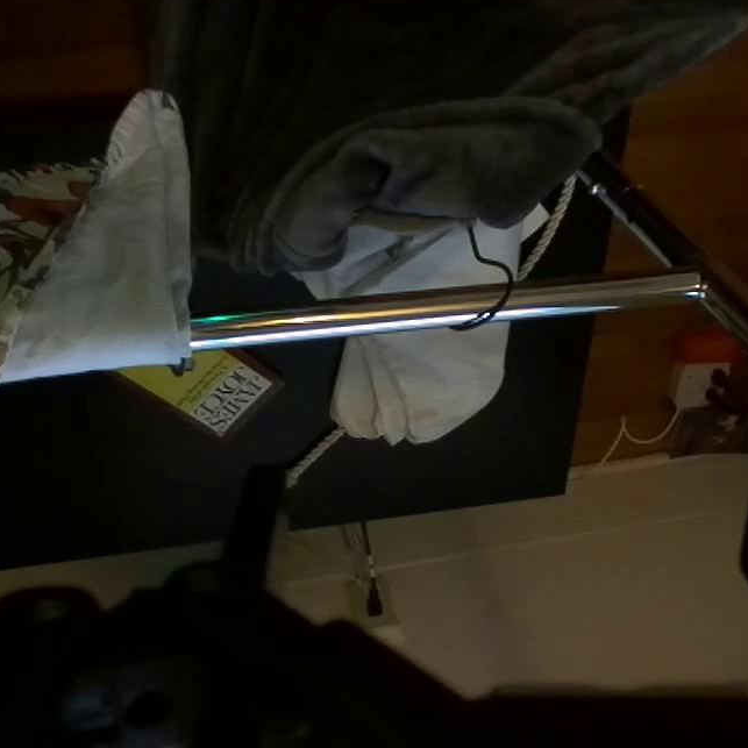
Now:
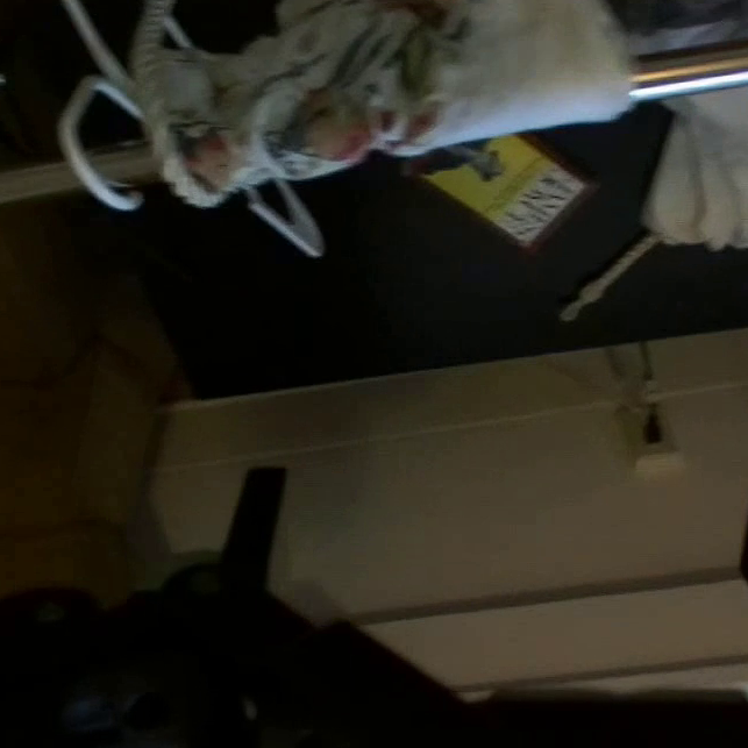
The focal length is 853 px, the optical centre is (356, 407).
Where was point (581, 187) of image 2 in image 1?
[268, 384]
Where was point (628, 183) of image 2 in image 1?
[316, 381]
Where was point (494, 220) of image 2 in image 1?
[189, 411]
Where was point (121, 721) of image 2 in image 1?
on the gripper
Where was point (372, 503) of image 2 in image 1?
hidden
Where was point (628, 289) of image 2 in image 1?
[324, 476]
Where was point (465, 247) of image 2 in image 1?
[163, 435]
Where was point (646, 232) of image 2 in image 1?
[335, 425]
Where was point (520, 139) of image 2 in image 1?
hidden
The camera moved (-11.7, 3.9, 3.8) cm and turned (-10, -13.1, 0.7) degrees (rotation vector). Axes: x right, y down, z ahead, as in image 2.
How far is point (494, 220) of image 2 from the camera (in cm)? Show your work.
Match in image 1: (189, 411)
Lens distortion: small
Without the rotation = (189, 411) rotated by (10, 13.1, -0.7) degrees = (385, 262)
Disparity in x = 385 - 494 = -109 px
Pixels from centre = 385 - 356 = 29 px
Depth = (focal length × move right - pixels from centre × move ahead) / disparity = (853 × (-11.7) - 29 × 3.8) / (-109) = (-9980.1 - 110.2) / (-109) = -10090.3 / (-109) = 92.6 cm
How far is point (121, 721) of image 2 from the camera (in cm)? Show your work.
Match in image 1: it moves with the camera, so can't triangulate
Depth ≈ 11.2 cm
